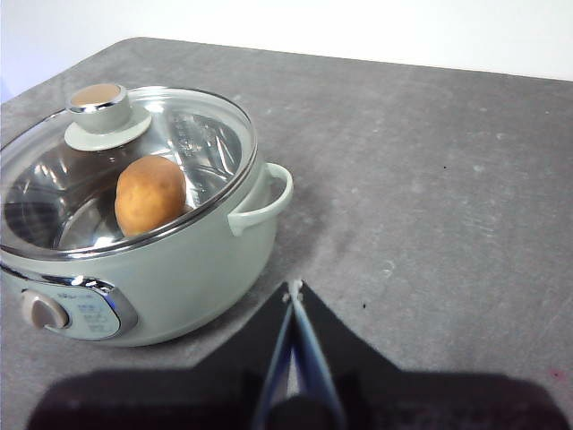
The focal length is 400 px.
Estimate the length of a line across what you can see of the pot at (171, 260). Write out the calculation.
Actual size ≈ 25.1 cm
Opposite edges: (146, 87), (146, 344)
Apparent size = 344 - 87 = 257 px
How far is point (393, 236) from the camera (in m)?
0.439
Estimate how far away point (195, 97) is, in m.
0.413
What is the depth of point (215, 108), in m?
0.404
